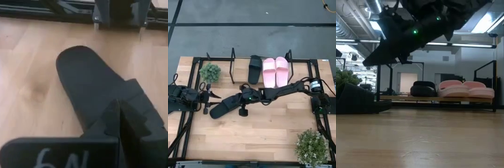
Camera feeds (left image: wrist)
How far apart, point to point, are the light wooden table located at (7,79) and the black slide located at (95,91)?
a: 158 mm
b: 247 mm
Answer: a: 158 mm
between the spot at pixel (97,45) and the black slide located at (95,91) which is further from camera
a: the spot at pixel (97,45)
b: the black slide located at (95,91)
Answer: a: the spot at pixel (97,45)
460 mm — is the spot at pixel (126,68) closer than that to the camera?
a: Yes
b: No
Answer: a: Yes
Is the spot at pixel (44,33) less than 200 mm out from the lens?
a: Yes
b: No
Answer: b: No
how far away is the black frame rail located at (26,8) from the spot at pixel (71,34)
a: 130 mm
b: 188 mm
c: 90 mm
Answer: a: 130 mm
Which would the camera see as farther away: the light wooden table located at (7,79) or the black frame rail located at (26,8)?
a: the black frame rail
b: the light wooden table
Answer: a: the black frame rail
